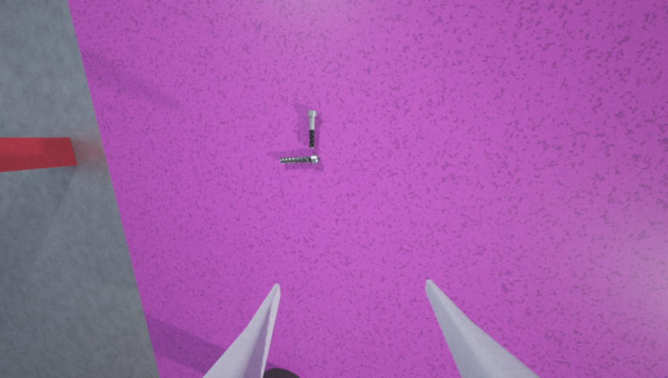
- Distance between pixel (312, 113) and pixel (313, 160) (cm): 5.3
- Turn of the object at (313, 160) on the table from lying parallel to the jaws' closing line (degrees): 2
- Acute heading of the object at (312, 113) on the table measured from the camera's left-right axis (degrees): 87
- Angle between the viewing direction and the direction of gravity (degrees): 19
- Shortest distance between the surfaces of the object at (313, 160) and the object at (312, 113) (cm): 0.7
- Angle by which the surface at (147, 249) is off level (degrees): 0
